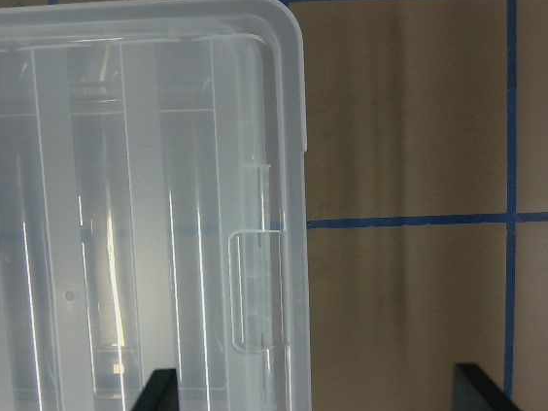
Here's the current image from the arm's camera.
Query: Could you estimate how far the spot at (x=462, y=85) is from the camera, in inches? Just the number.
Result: 18.6
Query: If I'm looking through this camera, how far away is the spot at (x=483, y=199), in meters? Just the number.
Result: 0.483
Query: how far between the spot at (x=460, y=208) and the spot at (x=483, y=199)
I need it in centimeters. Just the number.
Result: 2.6
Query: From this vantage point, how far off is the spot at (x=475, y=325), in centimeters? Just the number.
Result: 49.5
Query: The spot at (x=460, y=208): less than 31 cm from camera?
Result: No.
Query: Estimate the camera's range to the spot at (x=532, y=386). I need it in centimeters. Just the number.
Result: 50.0
